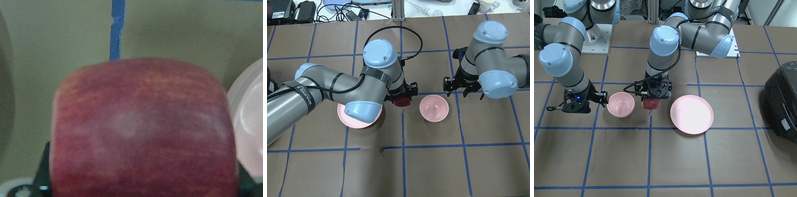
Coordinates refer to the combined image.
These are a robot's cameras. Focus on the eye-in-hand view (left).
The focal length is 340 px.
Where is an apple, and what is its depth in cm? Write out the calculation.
Location: (144, 155)
Edges: (50, 155), (235, 155)
Apparent size = 235 - 50 = 185 px
Actual size ≈ 6.9 cm
Distance = focal length * actual size / apparent size = 340 * 6.9 / 185 = 12.7 cm
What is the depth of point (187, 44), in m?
0.263
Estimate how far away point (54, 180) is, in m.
0.126
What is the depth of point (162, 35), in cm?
25.9
